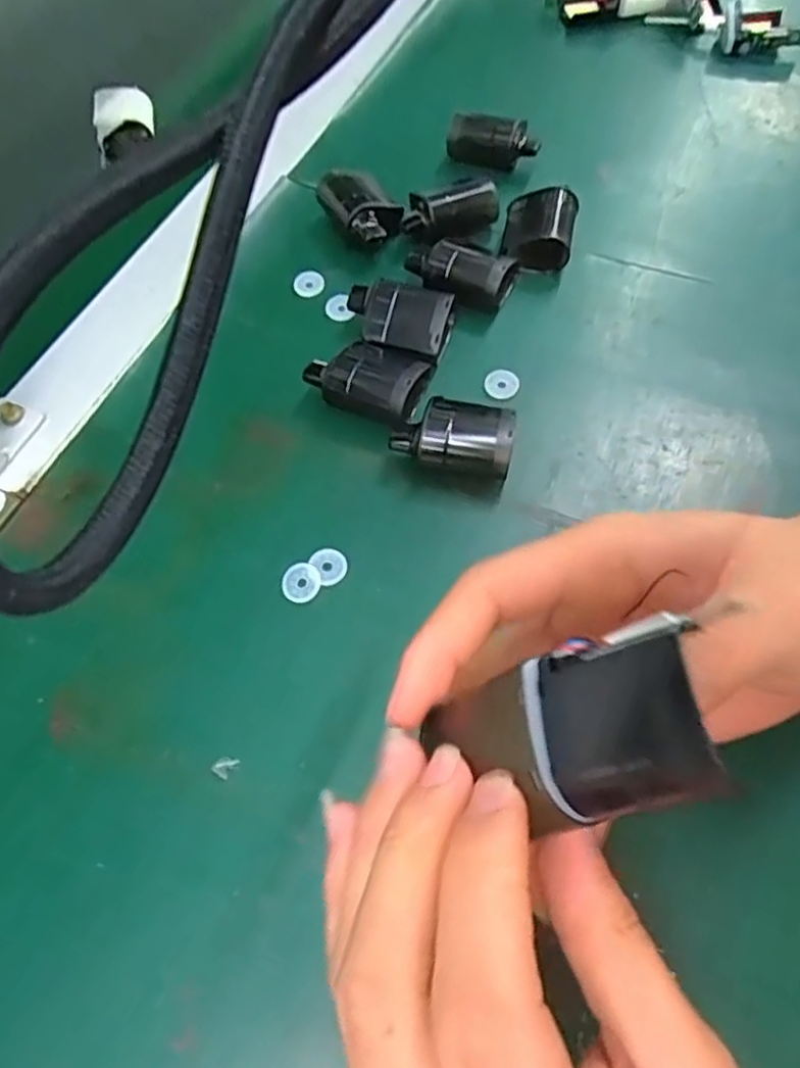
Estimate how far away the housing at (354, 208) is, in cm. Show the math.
Endpoints: (326, 172), (393, 237)
Actual size ≈ 5.4 cm
Size in pixels = √((393 - 326)² + (237 - 172)²) = 93 px
Focal length ≈ 680 px
Distance from the camera = focal length × actual size / size in pixels = 680 × 5.4 / 93 = 39.5 cm
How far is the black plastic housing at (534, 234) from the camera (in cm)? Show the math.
Endpoints: (543, 188), (543, 272)
Actual size ≈ 4.7 cm
Size in pixels = 272 - 188 = 84 px
Distance from the camera = focal length × actual size / size in pixels = 680 × 4.7 / 84 = 38.0 cm
